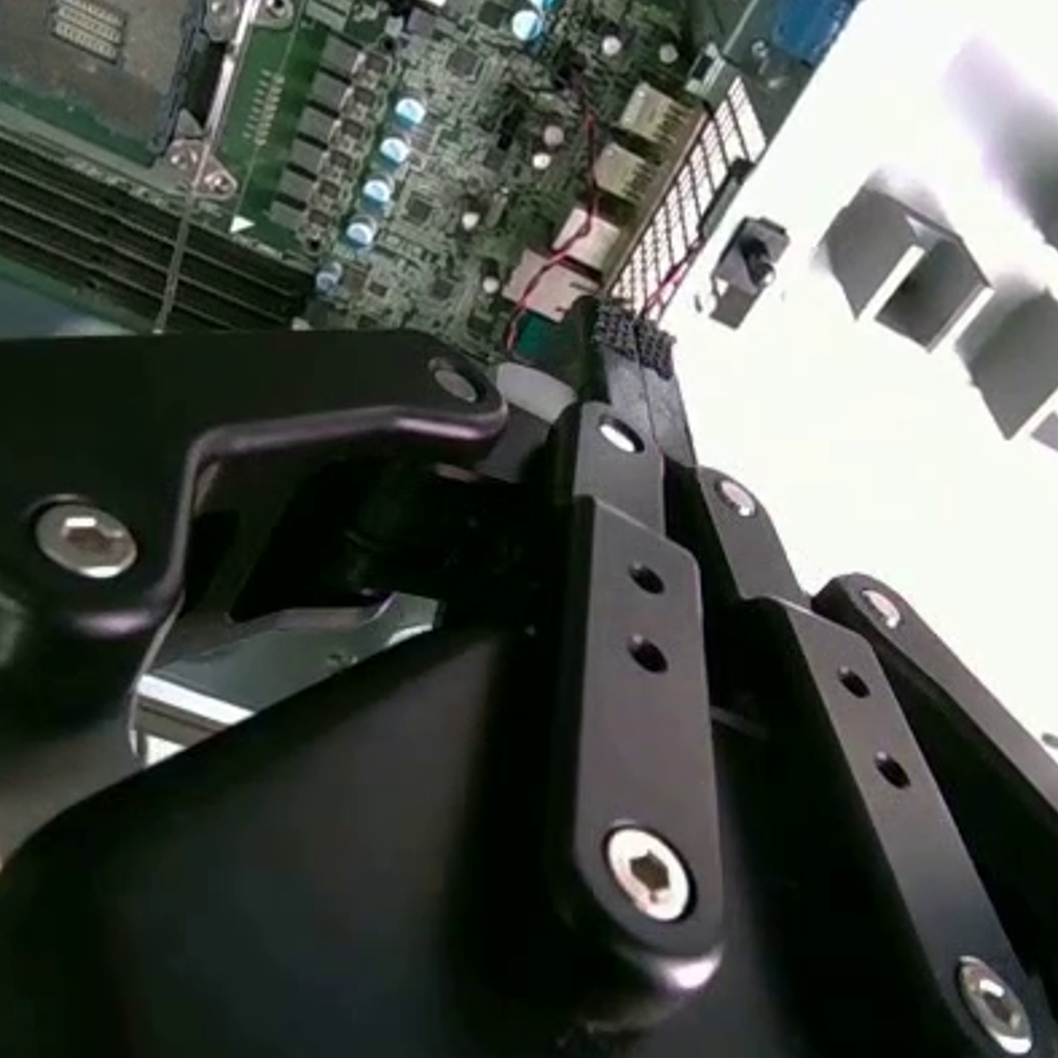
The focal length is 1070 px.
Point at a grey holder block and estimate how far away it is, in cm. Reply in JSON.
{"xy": [933, 285], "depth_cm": 33.3}
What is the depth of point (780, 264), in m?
0.181
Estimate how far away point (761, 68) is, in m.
0.199
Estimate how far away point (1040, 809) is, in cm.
10.7
